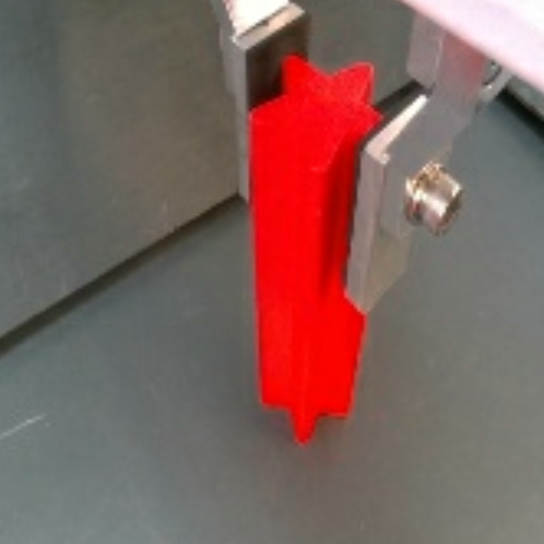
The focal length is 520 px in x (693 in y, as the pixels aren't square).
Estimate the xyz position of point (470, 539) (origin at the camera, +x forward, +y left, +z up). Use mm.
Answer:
(174, -70, -71)

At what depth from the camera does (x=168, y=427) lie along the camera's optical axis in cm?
19.4

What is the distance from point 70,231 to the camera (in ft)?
0.70

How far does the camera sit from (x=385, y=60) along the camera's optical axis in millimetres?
284

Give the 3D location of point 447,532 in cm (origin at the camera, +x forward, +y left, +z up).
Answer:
(17.6, -6.2, -7.0)

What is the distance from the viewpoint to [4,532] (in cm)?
17.3

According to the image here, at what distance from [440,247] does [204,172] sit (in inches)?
4.46

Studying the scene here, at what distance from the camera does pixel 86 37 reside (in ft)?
0.70

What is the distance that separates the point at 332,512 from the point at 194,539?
0.161 feet

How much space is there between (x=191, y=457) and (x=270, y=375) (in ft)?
0.13

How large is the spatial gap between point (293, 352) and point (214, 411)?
0.05 metres

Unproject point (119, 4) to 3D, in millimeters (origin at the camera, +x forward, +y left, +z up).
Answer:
(218, 62, 82)

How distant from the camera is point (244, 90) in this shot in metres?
0.14

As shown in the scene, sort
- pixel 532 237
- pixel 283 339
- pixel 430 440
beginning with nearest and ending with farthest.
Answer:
pixel 283 339 → pixel 430 440 → pixel 532 237

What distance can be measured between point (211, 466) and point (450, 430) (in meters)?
0.09

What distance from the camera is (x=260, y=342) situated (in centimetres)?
17.2

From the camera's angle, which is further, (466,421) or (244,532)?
(466,421)

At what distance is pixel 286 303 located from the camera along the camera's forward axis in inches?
6.10

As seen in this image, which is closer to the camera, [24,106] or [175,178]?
[24,106]

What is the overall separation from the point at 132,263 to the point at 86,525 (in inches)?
3.53

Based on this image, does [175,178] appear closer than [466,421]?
No

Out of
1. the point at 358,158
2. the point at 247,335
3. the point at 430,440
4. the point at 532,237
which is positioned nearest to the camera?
the point at 358,158

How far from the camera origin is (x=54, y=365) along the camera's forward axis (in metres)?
0.21
